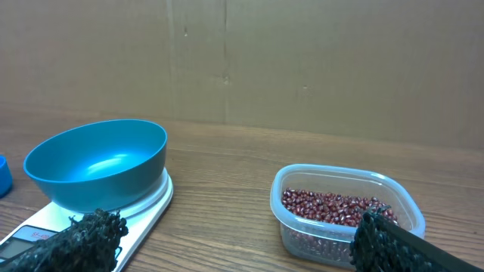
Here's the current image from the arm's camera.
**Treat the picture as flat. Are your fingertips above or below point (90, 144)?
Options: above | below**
below

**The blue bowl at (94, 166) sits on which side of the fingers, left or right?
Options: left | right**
left

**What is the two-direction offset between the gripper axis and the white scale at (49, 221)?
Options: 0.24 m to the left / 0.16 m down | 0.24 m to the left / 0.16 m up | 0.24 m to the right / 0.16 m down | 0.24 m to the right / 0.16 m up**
0.24 m to the left / 0.16 m down

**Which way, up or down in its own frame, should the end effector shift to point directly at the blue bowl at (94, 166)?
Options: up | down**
down

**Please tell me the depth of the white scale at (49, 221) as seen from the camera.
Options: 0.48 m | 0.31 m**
0.31 m

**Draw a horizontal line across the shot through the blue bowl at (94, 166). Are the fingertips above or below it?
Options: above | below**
below

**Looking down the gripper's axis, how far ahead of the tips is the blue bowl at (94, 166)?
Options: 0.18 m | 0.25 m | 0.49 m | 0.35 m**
0.25 m

